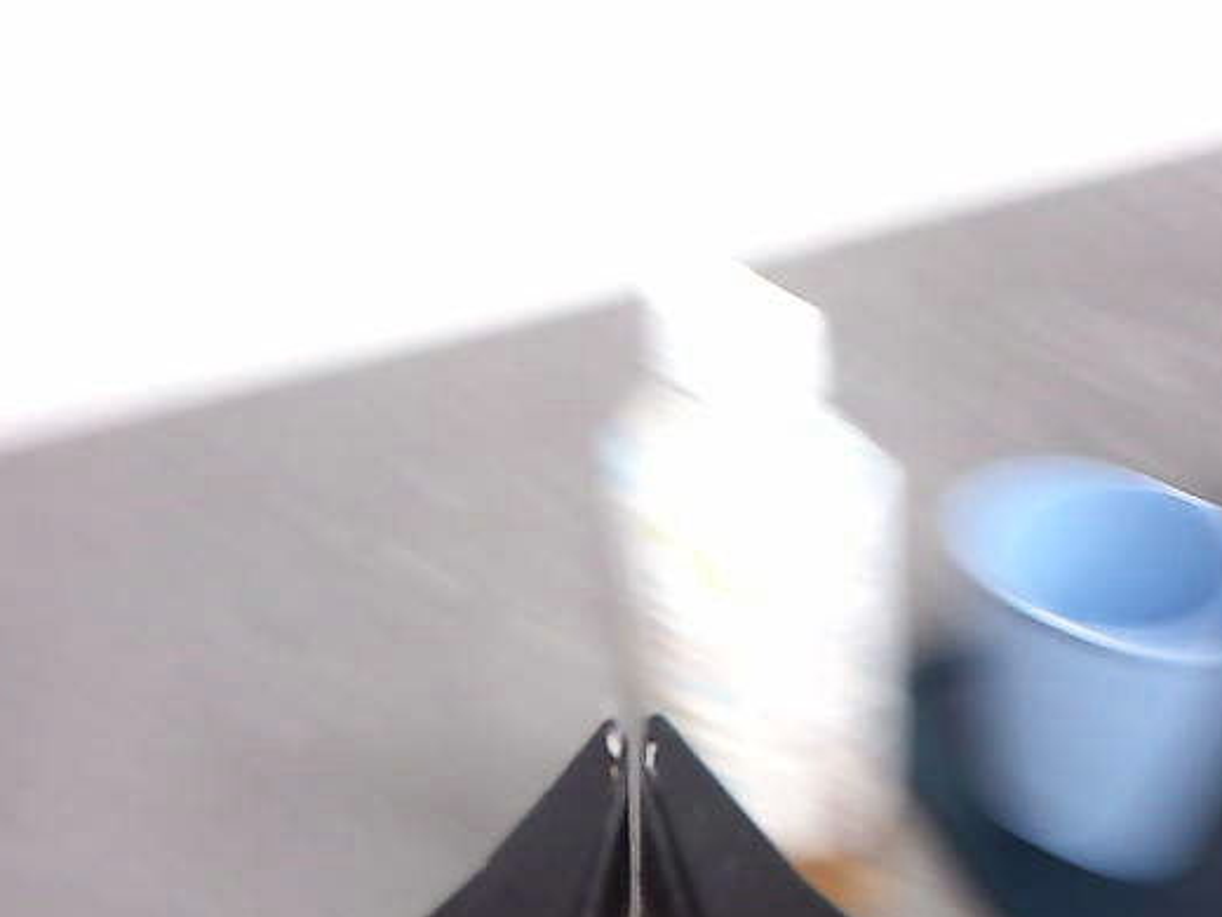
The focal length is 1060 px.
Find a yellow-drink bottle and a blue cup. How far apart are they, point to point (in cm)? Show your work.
Yellow-drink bottle: at (748, 567), depth ≈ 23.9 cm
Blue cup: at (1124, 647), depth ≈ 28.7 cm
Difference across the image ≈ 10.8 cm
Depth difference = 28.7 - 23.9 = 4.8 cm
Total distance = √(difference across the image² + depth difference²) = √(10.8² + 4.8²) = 11.8 cm
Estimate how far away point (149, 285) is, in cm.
64.4
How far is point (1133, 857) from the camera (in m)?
0.346
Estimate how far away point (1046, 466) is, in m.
0.535
